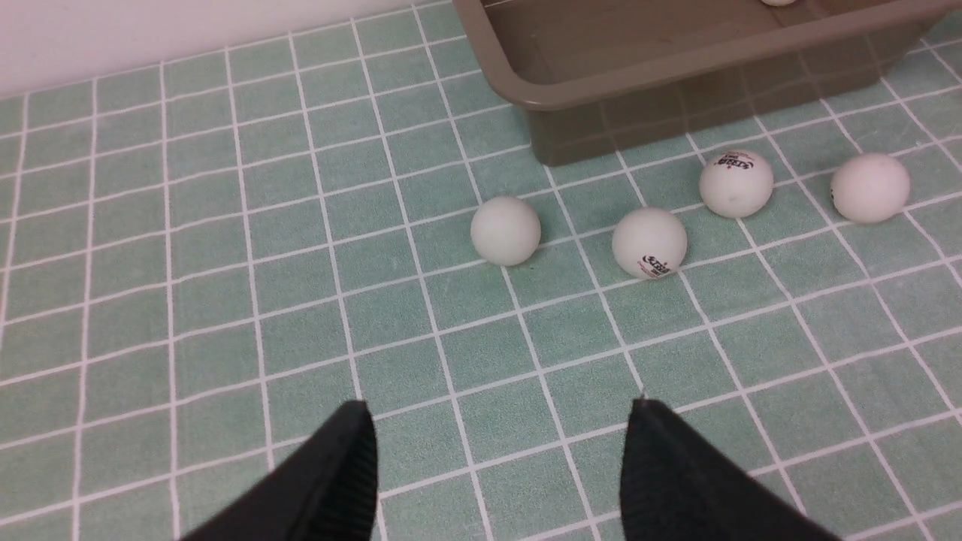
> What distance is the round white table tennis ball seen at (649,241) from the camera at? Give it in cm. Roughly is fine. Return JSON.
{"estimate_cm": 36}
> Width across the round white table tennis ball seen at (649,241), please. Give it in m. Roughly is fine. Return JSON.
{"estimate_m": 0.04}
